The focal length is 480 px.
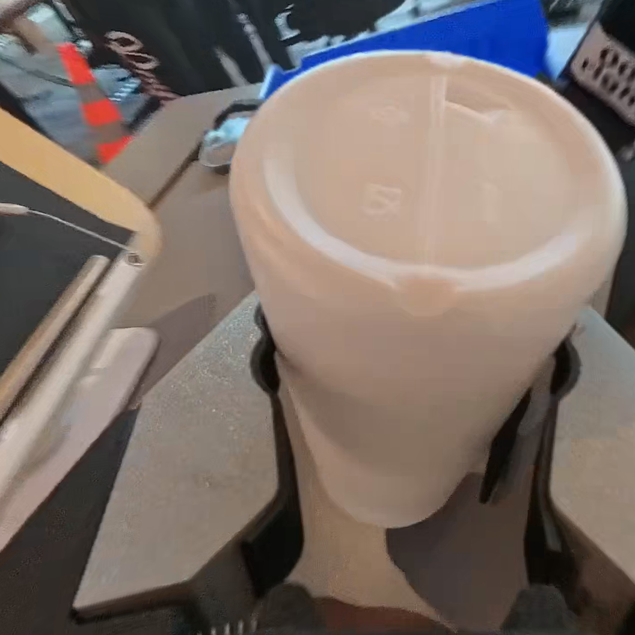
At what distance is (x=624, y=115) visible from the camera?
176mm

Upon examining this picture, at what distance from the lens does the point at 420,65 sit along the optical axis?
104mm

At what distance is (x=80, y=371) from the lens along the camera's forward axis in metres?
0.351

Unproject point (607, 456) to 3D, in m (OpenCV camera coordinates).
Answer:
(0.048, 0.023, 0.070)

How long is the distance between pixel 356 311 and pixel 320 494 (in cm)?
25.9

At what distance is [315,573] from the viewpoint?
0.279 metres

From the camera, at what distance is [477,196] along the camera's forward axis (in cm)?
8.6

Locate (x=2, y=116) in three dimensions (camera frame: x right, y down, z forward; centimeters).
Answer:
(-22.0, -14.6, 41.9)

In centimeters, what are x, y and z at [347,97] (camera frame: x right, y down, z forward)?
(0.8, -4.4, 10.0)

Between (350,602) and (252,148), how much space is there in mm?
252

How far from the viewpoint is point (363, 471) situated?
13.0 cm

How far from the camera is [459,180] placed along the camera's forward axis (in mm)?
88

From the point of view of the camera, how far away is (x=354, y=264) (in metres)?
0.075

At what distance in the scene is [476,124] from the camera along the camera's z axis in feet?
0.308
